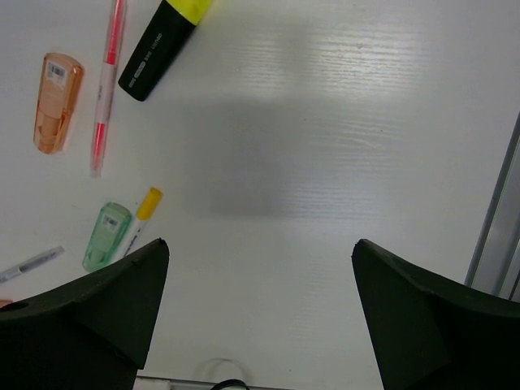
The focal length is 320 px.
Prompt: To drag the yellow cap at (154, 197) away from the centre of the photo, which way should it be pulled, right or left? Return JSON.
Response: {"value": "left"}

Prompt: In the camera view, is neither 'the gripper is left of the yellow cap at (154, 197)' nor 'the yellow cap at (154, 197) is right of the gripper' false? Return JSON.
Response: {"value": "no"}

